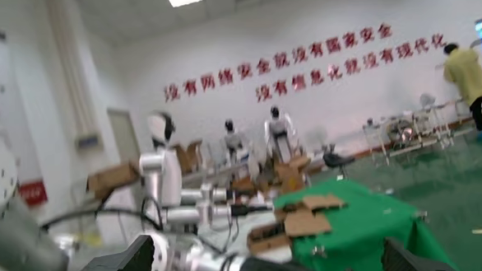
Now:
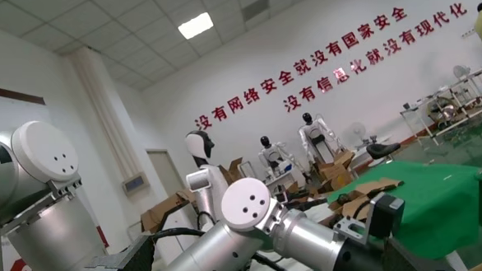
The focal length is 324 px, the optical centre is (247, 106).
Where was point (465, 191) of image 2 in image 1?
[398, 229]
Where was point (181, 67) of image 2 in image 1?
[161, 31]
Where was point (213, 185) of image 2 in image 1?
[165, 171]
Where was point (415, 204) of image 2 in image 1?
[352, 231]
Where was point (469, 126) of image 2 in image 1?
[420, 152]
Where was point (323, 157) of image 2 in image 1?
[281, 153]
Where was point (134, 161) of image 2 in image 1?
[92, 118]
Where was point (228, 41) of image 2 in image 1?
[214, 17]
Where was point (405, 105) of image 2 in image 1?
[369, 121]
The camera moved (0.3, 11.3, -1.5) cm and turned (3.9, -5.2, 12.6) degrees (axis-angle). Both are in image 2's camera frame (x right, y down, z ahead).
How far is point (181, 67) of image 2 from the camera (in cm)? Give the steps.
In image 1: (161, 31)
Lens distortion: small
With the camera's turn undone = (161, 31) rotated by (-3.9, 5.2, -12.6) degrees = (181, 72)
Parallax in y = 72 − 67 = 5 px, too small to triangulate
Depth by eye ≈ 675.2 cm
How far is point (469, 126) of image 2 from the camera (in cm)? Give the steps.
In image 1: (420, 152)
Lens distortion: small
With the camera's turn undone = (420, 152) rotated by (-3.9, 5.2, -12.6) degrees = (470, 133)
Parallax in y = 133 − 126 = 7 px, too small to triangulate
Depth by eye ≈ 495.9 cm
